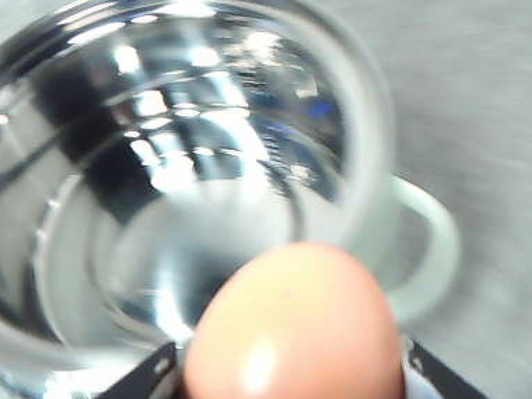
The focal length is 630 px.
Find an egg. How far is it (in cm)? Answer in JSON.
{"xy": [293, 384], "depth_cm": 10.3}
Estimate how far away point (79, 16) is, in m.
0.37
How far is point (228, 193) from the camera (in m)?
0.42
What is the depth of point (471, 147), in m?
0.44
